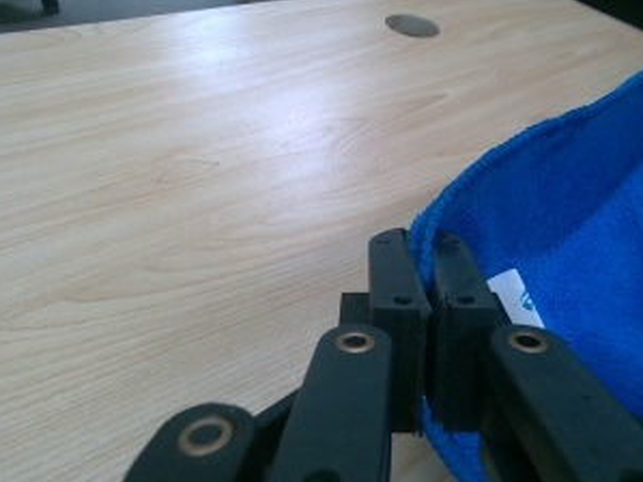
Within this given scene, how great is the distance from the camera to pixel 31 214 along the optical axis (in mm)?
216

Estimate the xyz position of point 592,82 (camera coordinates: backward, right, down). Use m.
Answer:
(-0.365, 0.224, -0.131)

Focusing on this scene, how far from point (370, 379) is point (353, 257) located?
0.152 metres

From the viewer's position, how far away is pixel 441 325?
0.254 ft

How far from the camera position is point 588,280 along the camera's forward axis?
182 mm

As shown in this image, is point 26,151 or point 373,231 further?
point 26,151

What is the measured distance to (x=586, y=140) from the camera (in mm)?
168

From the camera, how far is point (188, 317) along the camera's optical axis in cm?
18.5

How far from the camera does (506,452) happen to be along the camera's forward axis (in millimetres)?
67

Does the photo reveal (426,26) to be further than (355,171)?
Yes

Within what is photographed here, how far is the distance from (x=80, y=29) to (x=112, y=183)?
0.175 metres

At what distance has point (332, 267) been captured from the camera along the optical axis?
207mm

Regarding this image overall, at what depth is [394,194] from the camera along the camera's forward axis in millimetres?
245

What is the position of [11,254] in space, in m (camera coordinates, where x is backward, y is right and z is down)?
(-0.200, -0.124, 0.006)

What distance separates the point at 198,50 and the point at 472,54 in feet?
0.709

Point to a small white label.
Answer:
[510,295]

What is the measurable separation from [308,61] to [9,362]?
26.2 cm

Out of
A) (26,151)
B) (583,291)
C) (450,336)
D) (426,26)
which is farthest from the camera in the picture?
(426,26)
